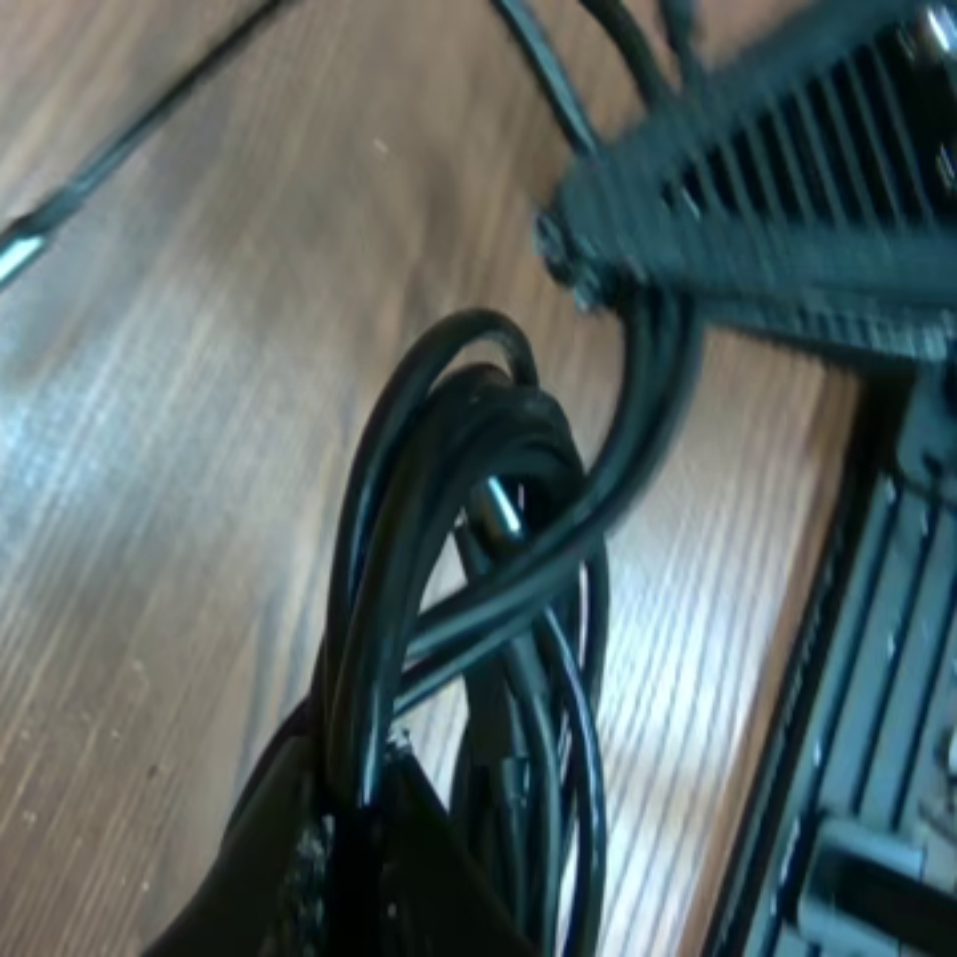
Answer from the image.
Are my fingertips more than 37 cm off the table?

no

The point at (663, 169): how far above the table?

about 17.1 cm

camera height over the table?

about 28.5 cm

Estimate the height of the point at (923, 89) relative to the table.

about 18.4 cm

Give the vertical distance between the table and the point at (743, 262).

about 17.4 cm

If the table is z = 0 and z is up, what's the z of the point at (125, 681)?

about 0.0 cm

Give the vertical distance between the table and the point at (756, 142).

about 17.6 cm

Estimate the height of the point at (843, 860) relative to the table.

about 2.7 cm

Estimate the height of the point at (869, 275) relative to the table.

about 18.1 cm

